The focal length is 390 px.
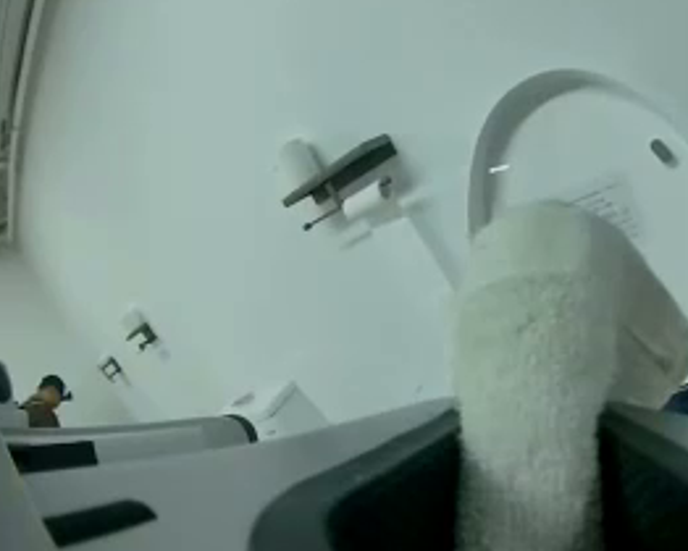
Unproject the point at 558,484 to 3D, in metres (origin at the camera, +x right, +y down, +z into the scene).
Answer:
(0.044, 0.050, 0.079)

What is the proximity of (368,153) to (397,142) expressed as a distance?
6.9cm

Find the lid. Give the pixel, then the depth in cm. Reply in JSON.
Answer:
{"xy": [673, 190], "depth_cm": 39.8}

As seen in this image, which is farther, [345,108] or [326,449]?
[345,108]

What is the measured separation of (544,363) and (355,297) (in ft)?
3.433

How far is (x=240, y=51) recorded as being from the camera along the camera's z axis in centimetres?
98.1

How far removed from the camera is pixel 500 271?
95 mm

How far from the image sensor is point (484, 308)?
0.315 feet

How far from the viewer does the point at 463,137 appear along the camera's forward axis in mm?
726

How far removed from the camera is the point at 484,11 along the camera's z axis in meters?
0.586

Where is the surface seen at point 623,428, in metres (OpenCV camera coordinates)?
(0.059, 0.038, 0.073)

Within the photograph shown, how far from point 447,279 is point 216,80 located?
2.672ft

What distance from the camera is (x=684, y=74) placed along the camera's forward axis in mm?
424

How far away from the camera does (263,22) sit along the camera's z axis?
2.943 ft

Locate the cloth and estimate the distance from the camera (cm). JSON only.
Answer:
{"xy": [542, 387], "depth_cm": 8.1}

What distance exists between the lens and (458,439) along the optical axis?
0.094 meters

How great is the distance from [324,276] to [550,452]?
1088 mm

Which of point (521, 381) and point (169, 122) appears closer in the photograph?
point (521, 381)

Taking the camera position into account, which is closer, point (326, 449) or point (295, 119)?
point (326, 449)
